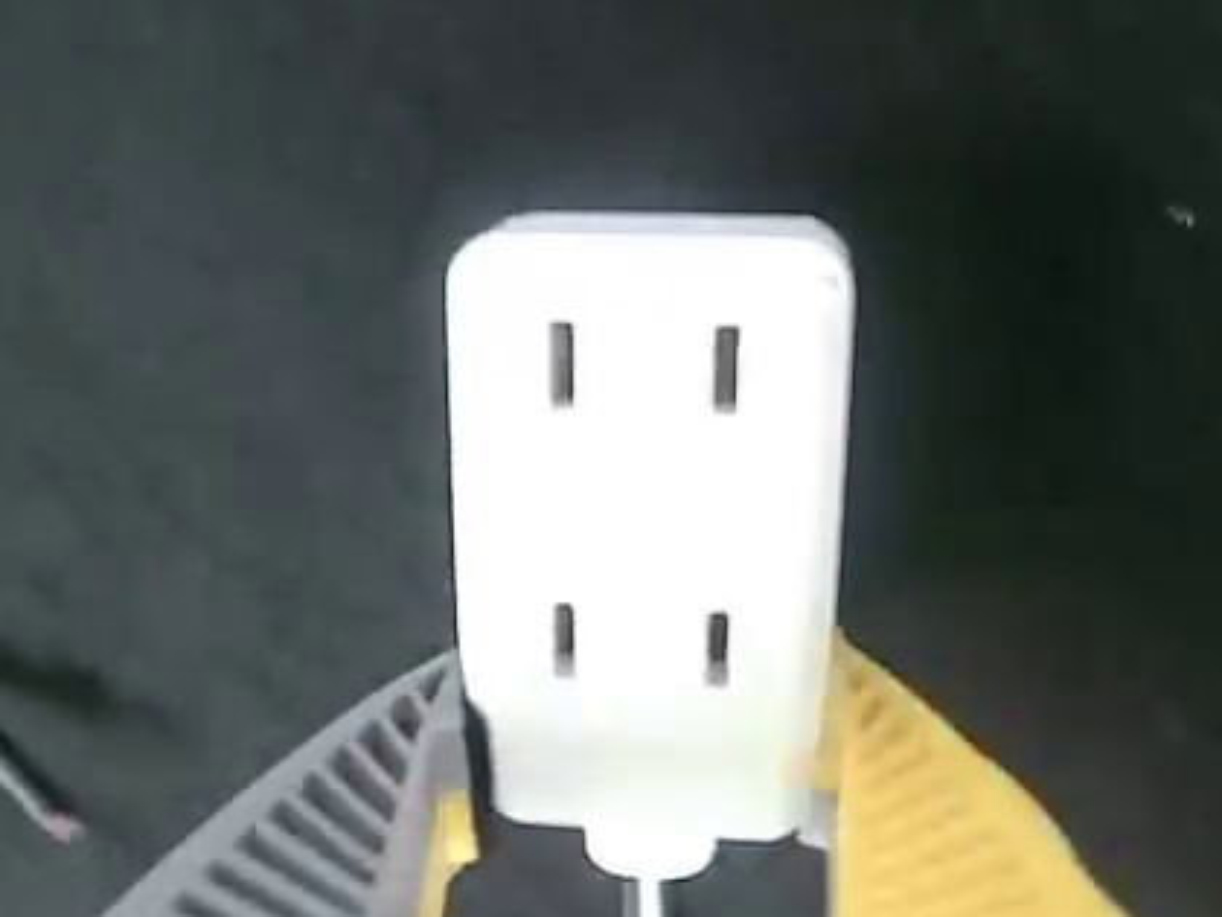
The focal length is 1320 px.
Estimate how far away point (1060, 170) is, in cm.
13.1
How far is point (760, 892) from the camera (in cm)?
15.0
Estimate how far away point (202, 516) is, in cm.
15.8
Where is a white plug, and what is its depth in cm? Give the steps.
Location: (644, 362)
Edges: (648, 216), (648, 877)
Size in pixels = 877 − 216 = 661 px
True size ≈ 5.7 cm
Depth = focal length × true size / size in pixels = 1320 × 5.7 / 661 = 11.4 cm
